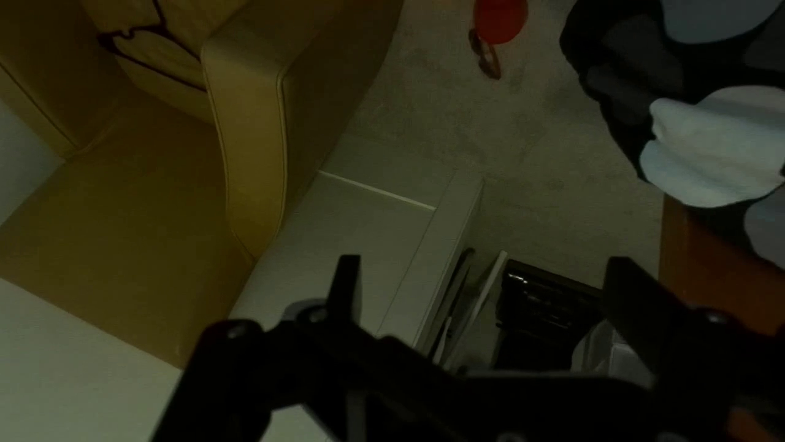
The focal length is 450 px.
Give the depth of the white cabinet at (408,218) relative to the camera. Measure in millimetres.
~1363 mm

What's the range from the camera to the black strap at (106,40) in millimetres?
~1010 mm

